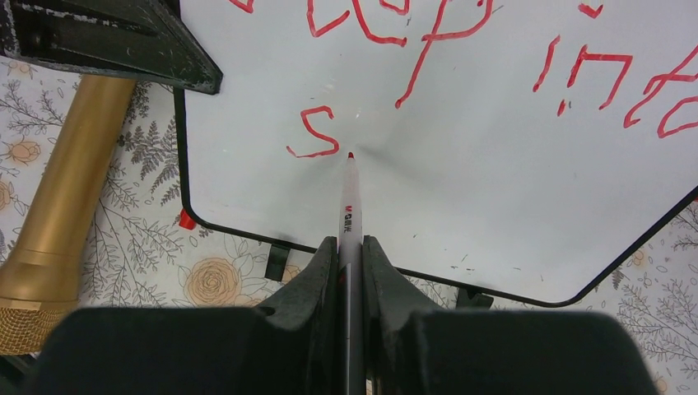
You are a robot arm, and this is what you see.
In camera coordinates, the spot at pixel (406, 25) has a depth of 16 cm.
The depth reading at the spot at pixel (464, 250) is 25 cm.
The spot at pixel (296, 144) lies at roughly 21 cm from the camera.
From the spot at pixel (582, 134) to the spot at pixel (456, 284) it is 14 cm.
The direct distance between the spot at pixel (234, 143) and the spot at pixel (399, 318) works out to 17 cm.
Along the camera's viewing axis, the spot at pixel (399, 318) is 7 cm out.
